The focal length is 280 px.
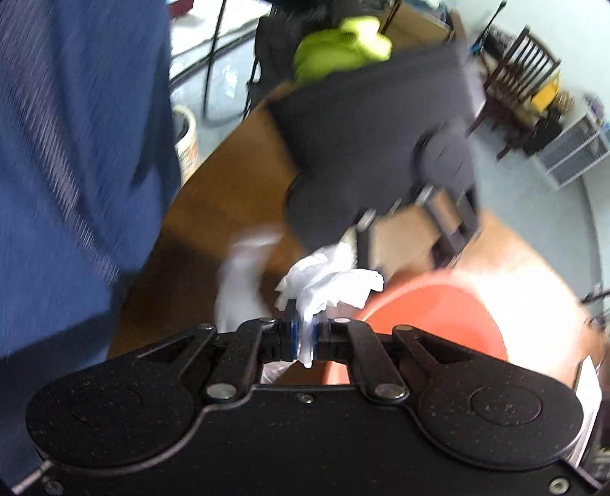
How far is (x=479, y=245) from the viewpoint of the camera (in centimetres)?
47.7

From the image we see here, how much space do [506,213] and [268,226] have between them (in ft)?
6.521

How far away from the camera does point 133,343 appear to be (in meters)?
0.269

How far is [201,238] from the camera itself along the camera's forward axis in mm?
338

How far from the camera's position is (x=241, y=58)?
5.025 ft

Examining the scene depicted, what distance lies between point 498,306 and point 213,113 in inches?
58.21

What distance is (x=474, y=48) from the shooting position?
1650 millimetres

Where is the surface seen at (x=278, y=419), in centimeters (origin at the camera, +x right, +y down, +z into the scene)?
(-0.6, 3.5, 5.0)

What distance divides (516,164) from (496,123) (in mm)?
441

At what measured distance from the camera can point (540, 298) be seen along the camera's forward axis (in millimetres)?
488

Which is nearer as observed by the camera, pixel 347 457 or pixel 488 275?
pixel 347 457

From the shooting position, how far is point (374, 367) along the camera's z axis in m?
0.067

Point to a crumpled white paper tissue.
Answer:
[328,284]

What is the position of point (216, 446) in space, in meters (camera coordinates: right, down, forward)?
(-0.017, 0.036, 0.041)

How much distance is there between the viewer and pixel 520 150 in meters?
2.113

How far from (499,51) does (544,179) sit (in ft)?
4.496

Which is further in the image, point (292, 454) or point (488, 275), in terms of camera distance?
point (488, 275)

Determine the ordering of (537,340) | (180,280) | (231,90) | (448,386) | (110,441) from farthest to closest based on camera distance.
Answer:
(231,90), (537,340), (180,280), (448,386), (110,441)
